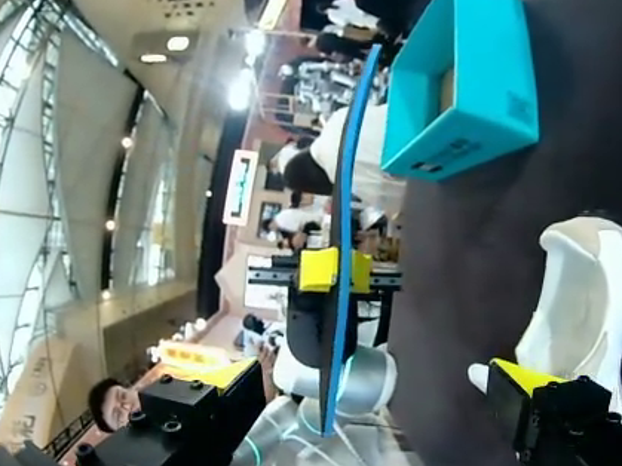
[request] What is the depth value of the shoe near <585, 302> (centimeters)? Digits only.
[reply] 18.6
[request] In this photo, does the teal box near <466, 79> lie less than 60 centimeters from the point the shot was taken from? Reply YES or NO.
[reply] YES
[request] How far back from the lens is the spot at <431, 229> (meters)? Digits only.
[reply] 0.695
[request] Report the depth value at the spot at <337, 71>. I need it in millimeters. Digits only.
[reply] 4004
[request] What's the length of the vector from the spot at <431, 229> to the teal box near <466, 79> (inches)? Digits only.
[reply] 16.7
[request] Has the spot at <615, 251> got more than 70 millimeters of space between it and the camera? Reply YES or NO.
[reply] YES
